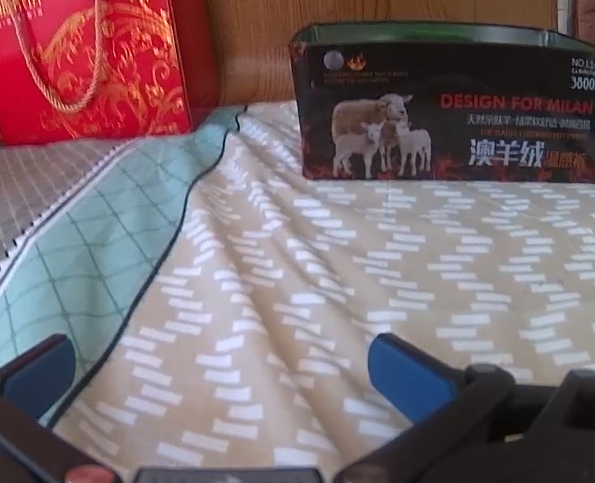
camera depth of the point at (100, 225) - 25.0 centimeters
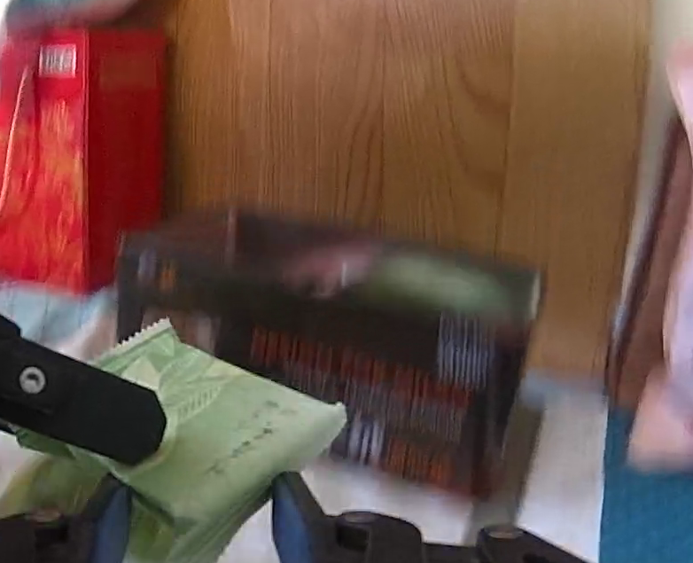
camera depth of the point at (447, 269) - 39.8 centimeters
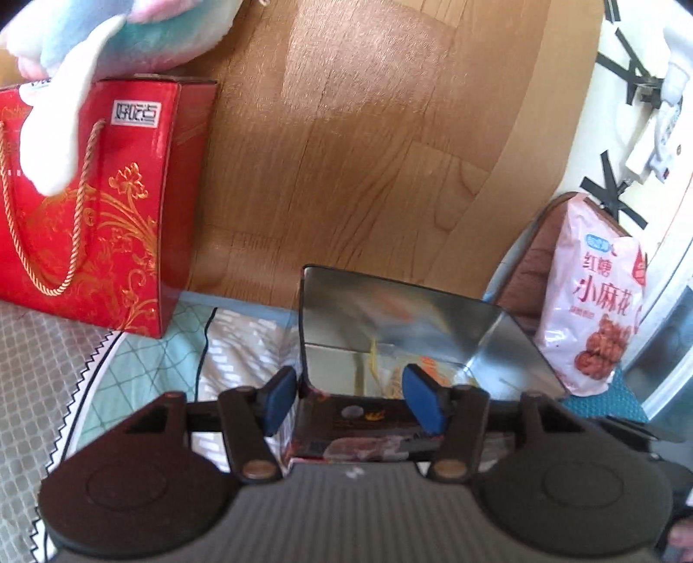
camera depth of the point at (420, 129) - 26.5 centimeters
